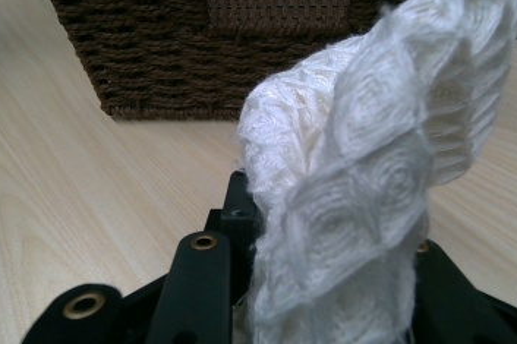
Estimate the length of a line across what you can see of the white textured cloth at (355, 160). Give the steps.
Physical size ~ 5.0 cm
Endpoints: (239, 126), (433, 183)
Apparent size = sqrt((433 - 239)**2 + (183 - 126)**2) = 202 px
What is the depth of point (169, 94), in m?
0.226
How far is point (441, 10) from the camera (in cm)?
6.0
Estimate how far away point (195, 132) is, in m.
0.239
